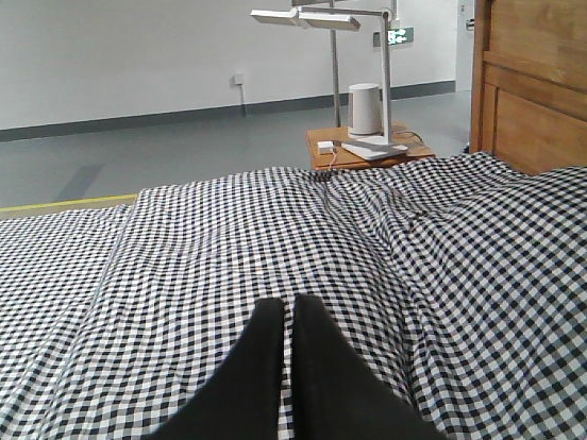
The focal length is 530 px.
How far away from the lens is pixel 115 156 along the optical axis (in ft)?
12.29

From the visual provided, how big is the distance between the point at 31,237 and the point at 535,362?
121.2 centimetres

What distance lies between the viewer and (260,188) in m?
1.28

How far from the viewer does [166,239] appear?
3.725 ft

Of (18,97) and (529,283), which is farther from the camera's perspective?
(18,97)

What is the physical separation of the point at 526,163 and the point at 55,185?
286.0 cm

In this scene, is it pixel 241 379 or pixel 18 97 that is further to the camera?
pixel 18 97

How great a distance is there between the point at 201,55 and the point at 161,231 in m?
3.48

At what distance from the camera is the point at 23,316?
1.01 m

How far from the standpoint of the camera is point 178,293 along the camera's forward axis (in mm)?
899

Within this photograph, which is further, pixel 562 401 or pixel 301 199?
pixel 301 199

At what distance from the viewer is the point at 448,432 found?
0.64 metres

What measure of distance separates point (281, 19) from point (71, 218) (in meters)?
0.84

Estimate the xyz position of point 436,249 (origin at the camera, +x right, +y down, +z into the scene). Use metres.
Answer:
(0.253, 0.052, 0.934)

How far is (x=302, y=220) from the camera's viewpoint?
1091mm

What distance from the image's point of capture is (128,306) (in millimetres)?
880

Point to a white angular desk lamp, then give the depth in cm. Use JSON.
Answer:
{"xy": [308, 17], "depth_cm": 147.8}

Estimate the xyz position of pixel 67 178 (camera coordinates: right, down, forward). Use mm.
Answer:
(-1460, -272, 3389)
